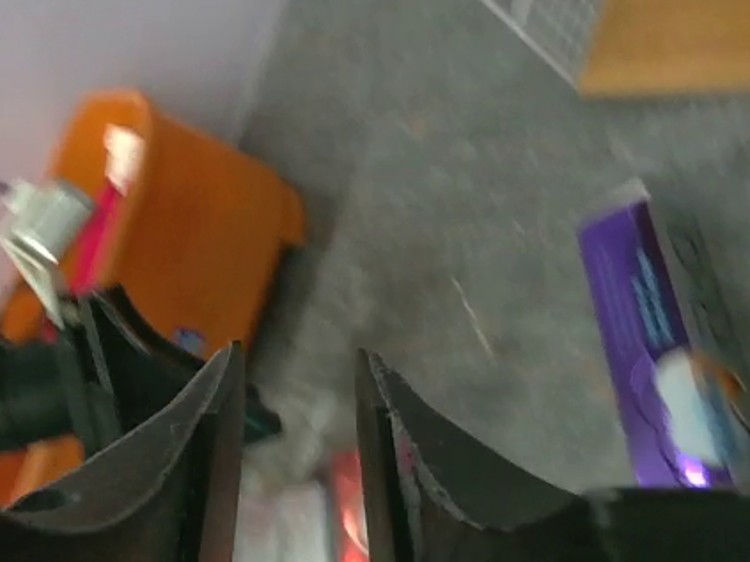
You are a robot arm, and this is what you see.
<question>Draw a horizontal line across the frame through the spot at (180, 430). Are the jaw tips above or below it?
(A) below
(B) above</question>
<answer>B</answer>
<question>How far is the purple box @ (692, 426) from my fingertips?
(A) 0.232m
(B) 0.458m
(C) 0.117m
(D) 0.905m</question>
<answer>A</answer>
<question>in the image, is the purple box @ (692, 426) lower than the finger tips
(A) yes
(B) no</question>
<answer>A</answer>
